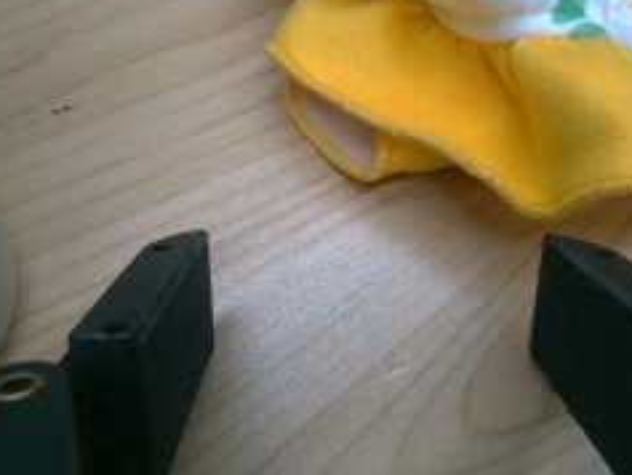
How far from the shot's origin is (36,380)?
6.3 cm

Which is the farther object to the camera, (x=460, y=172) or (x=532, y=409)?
(x=460, y=172)

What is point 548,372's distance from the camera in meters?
0.099

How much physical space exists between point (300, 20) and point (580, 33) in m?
0.054

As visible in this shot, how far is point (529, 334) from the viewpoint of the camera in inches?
4.25

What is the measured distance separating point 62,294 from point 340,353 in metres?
0.055

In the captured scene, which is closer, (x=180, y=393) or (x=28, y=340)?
(x=180, y=393)

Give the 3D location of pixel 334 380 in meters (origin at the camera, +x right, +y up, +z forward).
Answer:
(0.003, -0.026, 0.104)

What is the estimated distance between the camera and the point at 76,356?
64 mm

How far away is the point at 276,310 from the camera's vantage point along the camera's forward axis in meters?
0.110

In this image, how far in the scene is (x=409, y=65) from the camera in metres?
0.118

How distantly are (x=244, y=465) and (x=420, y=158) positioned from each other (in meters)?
0.067

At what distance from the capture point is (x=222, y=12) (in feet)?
0.503

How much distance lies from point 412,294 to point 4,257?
7.8 cm

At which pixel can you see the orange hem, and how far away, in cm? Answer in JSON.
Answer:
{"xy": [537, 102], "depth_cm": 10.2}

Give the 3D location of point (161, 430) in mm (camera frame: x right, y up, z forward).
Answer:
(-19, -23, 70)

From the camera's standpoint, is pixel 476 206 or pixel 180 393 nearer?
pixel 180 393

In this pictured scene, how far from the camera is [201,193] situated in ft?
0.407
